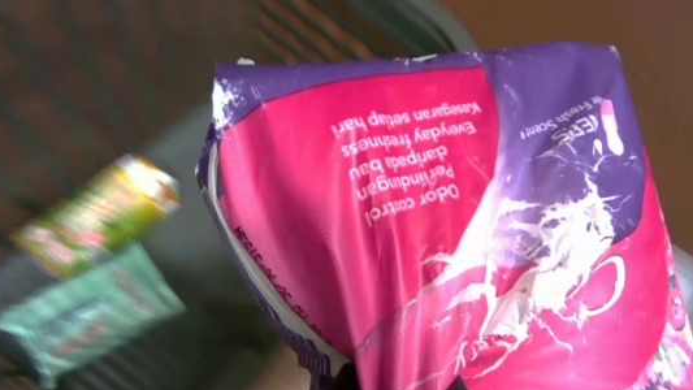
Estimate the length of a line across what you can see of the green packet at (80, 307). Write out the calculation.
Actual size ~ 7.7 cm
Opposite edges: (65, 281), (107, 351)
Size in the image = sqrt((107 - 65)**2 + (351 - 281)**2) = 82 px
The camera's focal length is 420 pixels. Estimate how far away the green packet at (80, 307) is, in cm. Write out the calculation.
Depth = focal length * actual size / size in the image = 420 * 7.7 / 82 = 39.4 cm
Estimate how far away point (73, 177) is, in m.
0.40
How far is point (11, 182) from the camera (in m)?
0.35
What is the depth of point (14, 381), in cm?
34.8
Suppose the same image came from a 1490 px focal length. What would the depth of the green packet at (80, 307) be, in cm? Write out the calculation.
Depth = focal length * actual size / size in the image = 1490 * 7.7 / 82 = 139.9 cm
